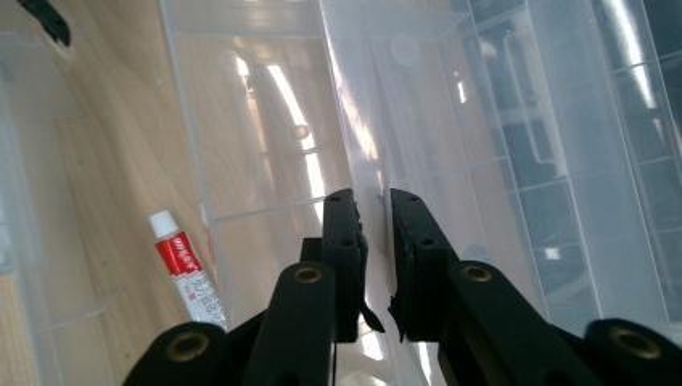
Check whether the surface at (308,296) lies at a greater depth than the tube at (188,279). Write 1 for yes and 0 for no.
0

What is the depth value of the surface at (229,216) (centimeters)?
26.6 centimeters

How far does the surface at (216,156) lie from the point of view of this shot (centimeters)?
26.9 centimeters

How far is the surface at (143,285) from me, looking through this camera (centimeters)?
23.9 centimeters

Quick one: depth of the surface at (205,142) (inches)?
10.5 inches

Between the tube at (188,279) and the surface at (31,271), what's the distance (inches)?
3.6 inches

